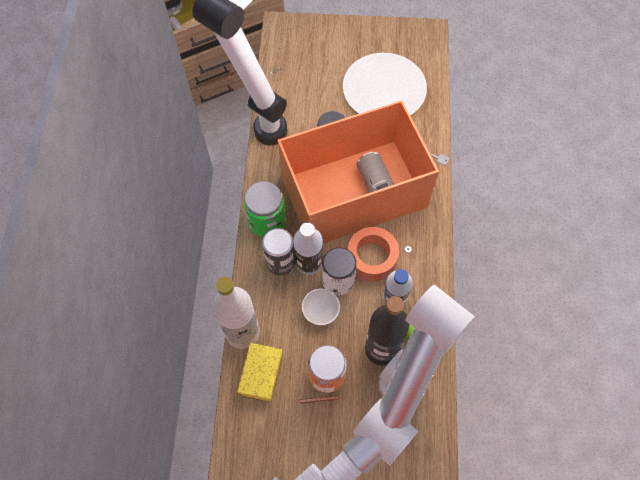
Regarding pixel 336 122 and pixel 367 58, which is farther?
pixel 367 58

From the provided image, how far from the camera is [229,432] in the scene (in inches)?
55.47

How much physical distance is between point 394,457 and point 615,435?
4.970 feet

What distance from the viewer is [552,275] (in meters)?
2.522

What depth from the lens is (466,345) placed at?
95.05 inches

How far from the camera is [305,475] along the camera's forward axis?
1110 mm

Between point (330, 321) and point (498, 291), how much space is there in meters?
1.201

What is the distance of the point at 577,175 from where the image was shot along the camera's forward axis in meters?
2.695

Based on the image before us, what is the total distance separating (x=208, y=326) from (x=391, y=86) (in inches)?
45.28

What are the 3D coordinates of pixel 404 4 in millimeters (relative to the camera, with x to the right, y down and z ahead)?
(381, -1063, 3059)

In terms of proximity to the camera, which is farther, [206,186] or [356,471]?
[206,186]

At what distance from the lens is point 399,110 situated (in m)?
1.570

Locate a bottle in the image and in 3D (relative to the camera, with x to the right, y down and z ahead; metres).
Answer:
[386,332], at (0.125, 0.174, 1.277)

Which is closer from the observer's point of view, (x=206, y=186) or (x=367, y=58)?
(x=367, y=58)

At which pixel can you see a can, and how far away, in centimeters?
(279,251), 144.3 centimeters

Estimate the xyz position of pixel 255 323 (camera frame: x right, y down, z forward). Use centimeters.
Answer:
(-13.4, 17.4, 141.0)

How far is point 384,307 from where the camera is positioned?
4.241ft

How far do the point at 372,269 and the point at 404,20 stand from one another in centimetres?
76.2

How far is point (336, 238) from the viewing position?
158.6 centimetres
